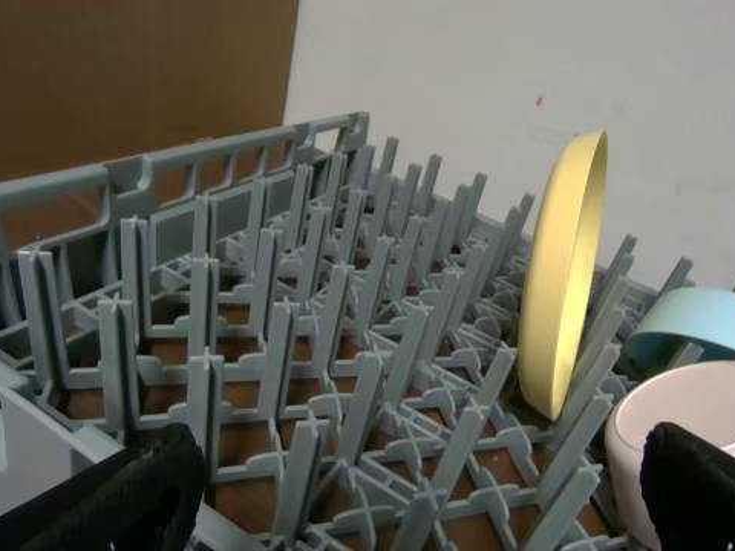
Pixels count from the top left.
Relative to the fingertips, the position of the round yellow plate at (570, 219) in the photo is higher.
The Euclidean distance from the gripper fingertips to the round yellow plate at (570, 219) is 179 mm.
